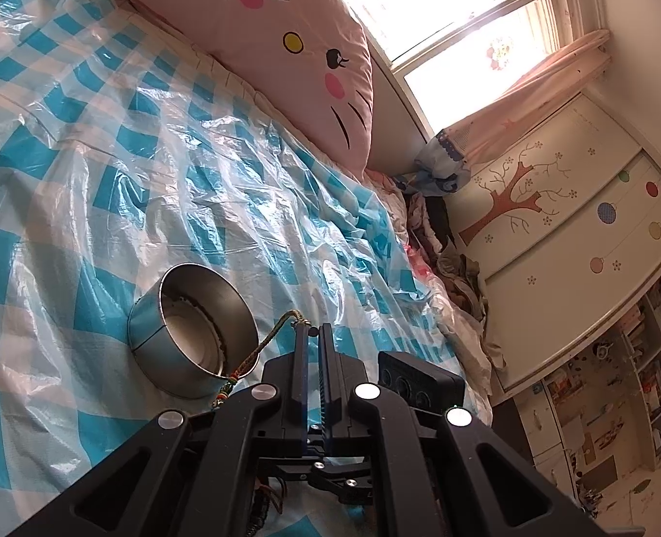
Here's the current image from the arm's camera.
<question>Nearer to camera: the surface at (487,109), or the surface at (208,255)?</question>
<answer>The surface at (208,255).</answer>
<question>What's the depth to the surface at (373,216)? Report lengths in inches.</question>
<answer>33.8 inches.</answer>
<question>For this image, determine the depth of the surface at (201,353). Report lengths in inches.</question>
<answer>9.1 inches.</answer>
